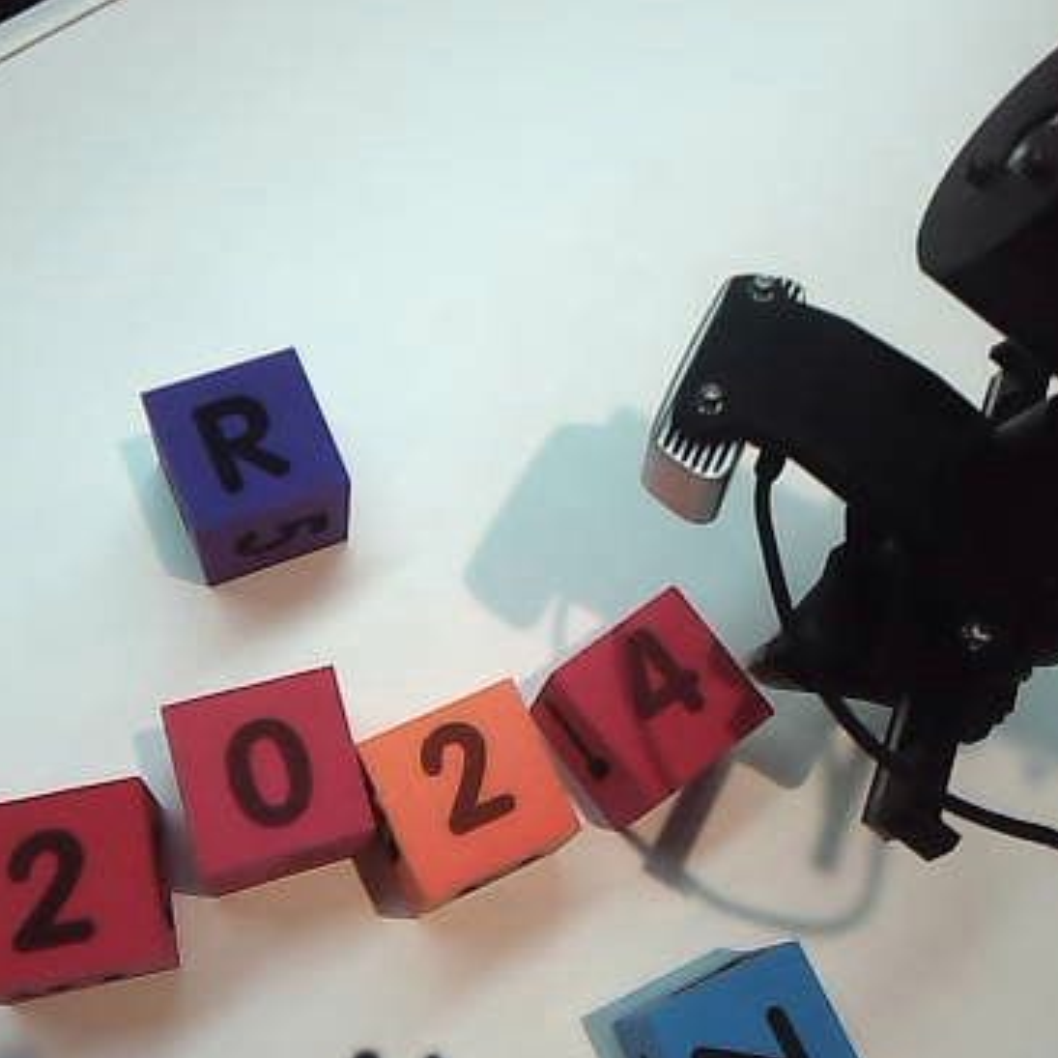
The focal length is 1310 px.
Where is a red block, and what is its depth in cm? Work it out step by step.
Location: (56, 873)
Edge pixels: (41, 794), (78, 985)
Size in pixels = √((78 - 41)² + (985 - 794)²) = 195 px
Physical size ≈ 5.2 cm
Distance = focal length · physical size / size in pixels = 1310 · 5.2 / 195 = 34.9 cm
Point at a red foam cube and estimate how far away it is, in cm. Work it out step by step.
Location: (271, 778)
Edge pixels: (246, 688), (292, 871)
Size in pixels = √((292 - 246)² + (871 - 688)²) = 189 px
Physical size ≈ 5.4 cm
Distance = focal length · physical size / size in pixels = 1310 · 5.4 / 189 = 37.4 cm
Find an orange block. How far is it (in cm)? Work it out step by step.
Location: (462, 778)
Edge pixels: (385, 830), (548, 755)
Size in pixels = √((548 - 385)² + (830 - 755)²) = 179 px
Physical size ≈ 5.2 cm
Distance = focal length · physical size / size in pixels = 1310 · 5.2 / 179 = 38.1 cm
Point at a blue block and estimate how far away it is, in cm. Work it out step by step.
Location: (250, 459)
Edge pixels: (220, 372), (284, 558)
Size in pixels = √((284 - 220)² + (558 - 372)²) = 197 px
Physical size ≈ 6.5 cm
Distance = focal length · physical size / size in pixels = 1310 · 6.5 / 197 = 43.2 cm
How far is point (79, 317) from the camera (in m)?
0.468
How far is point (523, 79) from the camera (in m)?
0.529
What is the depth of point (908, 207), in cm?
53.4
